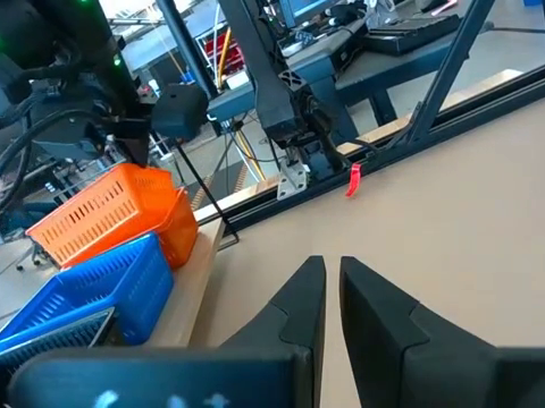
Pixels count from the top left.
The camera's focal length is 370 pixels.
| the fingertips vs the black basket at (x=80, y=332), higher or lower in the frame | Higher. |
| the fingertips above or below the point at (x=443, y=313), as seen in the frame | Above. |
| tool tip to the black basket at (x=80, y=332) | 0.27 meters. |
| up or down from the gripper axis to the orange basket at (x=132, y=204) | Down. |
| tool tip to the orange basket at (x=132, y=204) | 0.35 meters. |
